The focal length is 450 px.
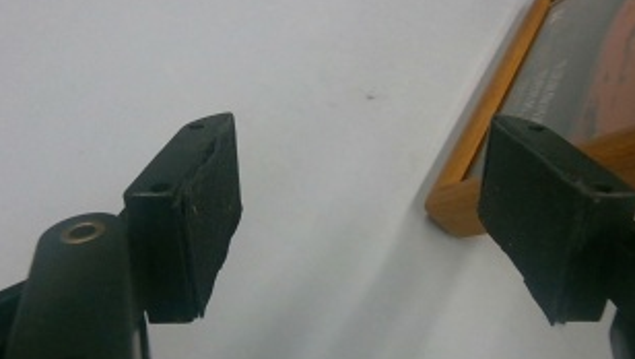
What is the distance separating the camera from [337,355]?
16.9cm

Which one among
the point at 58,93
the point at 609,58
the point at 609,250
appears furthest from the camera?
the point at 58,93

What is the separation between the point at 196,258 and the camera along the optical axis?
8.4 cm

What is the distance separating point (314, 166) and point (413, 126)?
2.20 inches

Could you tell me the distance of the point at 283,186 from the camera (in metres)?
0.203

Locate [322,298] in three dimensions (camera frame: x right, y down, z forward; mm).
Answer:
(2, 47, 180)

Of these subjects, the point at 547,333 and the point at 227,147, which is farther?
the point at 547,333

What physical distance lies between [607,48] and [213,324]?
187mm

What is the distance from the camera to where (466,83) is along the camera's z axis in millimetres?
241

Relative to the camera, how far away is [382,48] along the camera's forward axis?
0.818ft

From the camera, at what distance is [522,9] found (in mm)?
276

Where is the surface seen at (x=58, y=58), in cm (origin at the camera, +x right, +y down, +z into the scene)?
(-13.1, -6.1, 22.9)

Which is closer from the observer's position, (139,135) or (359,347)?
(359,347)

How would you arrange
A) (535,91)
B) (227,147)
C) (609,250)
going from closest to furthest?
1. (609,250)
2. (227,147)
3. (535,91)

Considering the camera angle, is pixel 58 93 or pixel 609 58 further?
pixel 58 93

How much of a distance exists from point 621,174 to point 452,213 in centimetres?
7.7

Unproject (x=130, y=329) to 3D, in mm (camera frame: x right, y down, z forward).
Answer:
(-24, 19, 59)

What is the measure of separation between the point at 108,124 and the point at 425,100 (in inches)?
6.20

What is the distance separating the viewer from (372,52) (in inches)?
9.75

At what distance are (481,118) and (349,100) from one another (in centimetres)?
6.6

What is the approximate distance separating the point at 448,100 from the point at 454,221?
0.259ft

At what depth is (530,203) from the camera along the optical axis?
0.088 meters

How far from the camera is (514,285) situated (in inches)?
7.38
